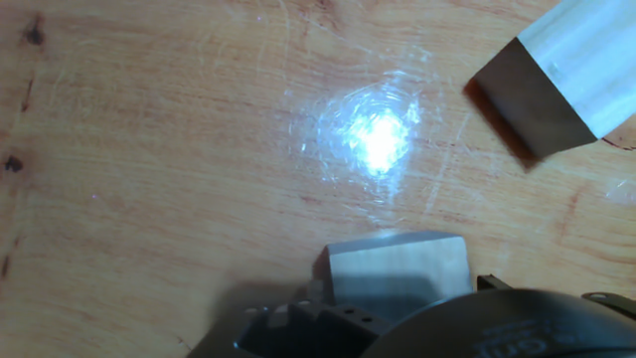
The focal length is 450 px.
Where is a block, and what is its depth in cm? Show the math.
Position in the image: (557, 81)
Opposite edges: (539, 18), (618, 124)
Size in pixels = √((618 - 539)² + (124 - 18)²) = 132 px
Actual size ≈ 5.8 cm
Depth = focal length × actual size / size in pixels = 450 × 5.8 / 132 = 19.8 cm
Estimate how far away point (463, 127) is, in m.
0.254
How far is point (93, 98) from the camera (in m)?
0.249
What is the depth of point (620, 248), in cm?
25.2
